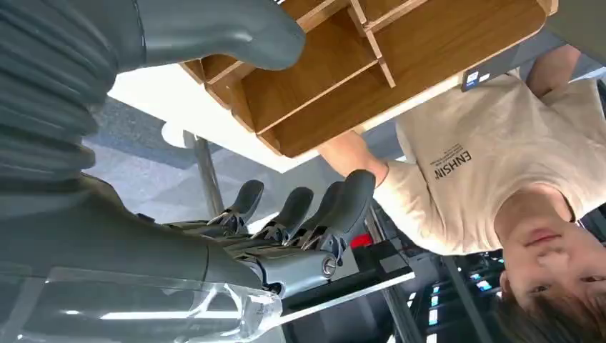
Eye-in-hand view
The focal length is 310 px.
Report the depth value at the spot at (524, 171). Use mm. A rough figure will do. 619 millimetres
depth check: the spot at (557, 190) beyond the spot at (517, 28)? Yes
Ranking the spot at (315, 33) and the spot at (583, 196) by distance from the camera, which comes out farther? The spot at (583, 196)
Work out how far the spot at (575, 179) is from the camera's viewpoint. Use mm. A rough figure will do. 604 millimetres
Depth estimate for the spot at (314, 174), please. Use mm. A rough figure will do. 1121 millimetres
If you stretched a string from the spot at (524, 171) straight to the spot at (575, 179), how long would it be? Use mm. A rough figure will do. 92 millimetres
